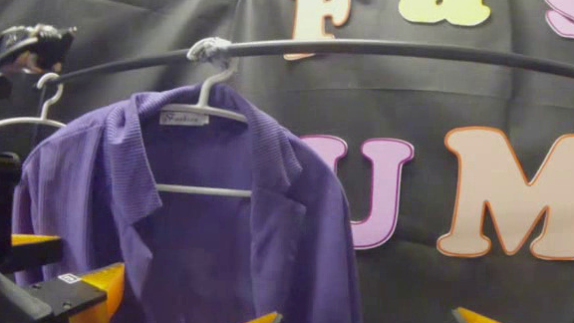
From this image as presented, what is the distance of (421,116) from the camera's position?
65.4 cm

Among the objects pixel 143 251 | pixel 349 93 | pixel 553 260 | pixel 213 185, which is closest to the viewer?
pixel 143 251

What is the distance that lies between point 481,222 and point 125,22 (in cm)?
113.5

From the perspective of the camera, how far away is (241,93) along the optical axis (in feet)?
3.26

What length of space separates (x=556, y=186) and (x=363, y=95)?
51.2cm

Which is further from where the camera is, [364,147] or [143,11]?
[143,11]

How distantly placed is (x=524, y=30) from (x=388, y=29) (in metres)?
0.35

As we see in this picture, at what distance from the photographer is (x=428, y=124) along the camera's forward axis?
0.64 meters

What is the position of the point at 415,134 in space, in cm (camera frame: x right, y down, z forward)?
(28.1, -7.3, 65.9)

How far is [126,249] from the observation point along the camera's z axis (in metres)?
0.28

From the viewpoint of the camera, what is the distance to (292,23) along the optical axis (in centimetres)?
93.3

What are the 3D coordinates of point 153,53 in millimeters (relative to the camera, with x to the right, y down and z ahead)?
(-422, -369, 854)

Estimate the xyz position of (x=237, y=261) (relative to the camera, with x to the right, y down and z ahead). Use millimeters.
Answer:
(-62, 129, 350)

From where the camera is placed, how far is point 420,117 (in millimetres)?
655

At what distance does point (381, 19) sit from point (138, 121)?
720 mm

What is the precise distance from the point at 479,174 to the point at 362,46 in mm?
433

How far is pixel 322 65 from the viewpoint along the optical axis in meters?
0.84

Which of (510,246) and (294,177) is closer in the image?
(294,177)

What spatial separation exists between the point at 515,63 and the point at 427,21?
52.0 cm

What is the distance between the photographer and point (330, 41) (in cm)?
31.5

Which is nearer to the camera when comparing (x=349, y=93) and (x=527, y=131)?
(x=527, y=131)

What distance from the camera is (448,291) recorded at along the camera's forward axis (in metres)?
0.59

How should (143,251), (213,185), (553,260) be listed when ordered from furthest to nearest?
(553,260) → (213,185) → (143,251)
